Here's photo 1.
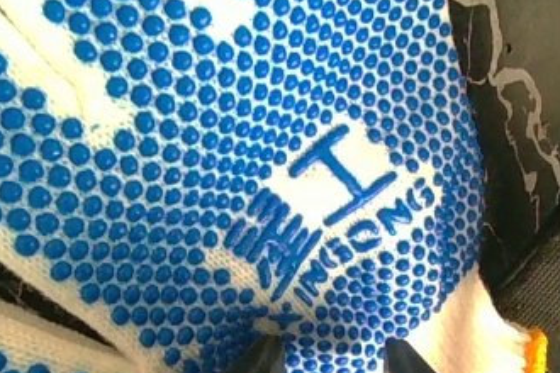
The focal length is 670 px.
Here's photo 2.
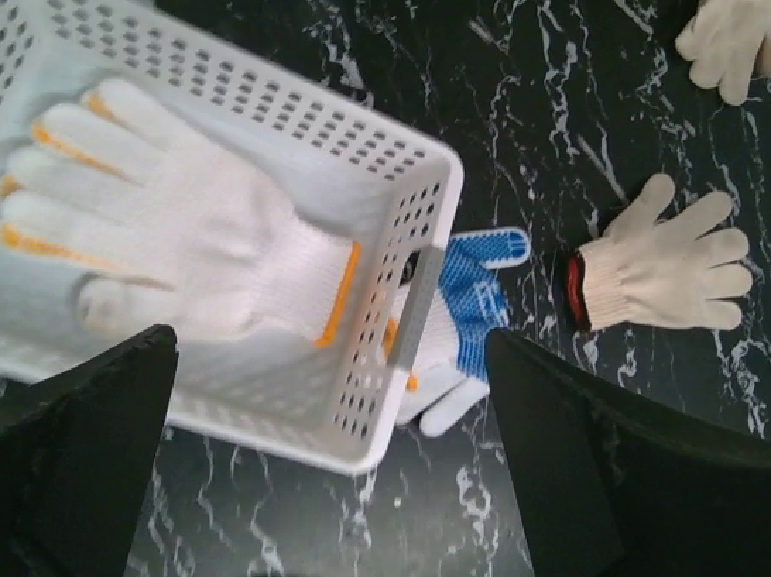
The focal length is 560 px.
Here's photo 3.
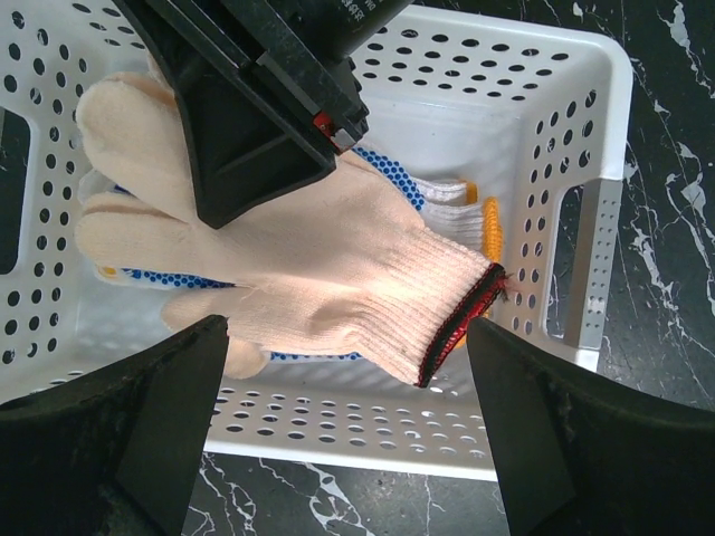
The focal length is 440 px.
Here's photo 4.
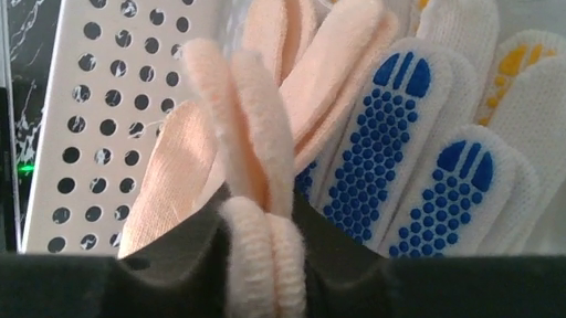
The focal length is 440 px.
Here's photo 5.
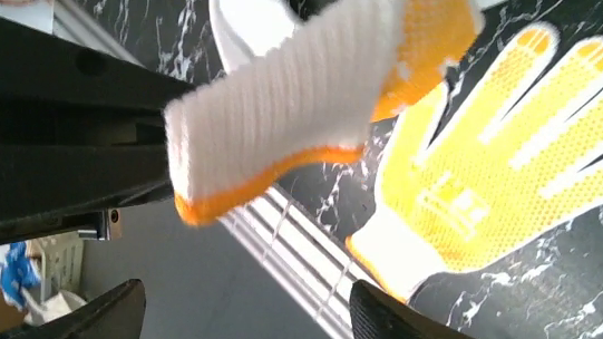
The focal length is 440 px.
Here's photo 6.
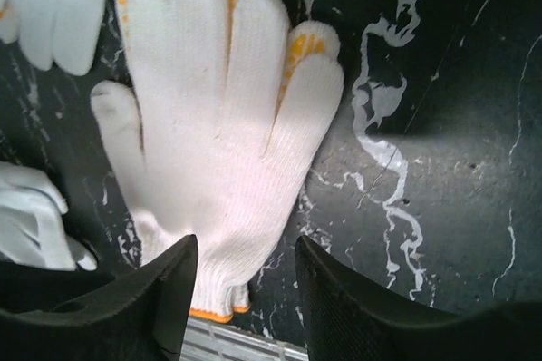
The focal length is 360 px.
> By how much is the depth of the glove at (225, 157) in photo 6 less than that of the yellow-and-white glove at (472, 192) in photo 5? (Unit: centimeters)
13.6 cm
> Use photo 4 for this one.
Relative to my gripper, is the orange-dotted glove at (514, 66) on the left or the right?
right
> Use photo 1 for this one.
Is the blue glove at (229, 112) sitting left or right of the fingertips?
left
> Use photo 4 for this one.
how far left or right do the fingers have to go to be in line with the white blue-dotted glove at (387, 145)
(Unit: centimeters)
4.2 cm to the right
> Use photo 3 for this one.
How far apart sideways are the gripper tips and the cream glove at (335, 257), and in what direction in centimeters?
0.7 cm to the left
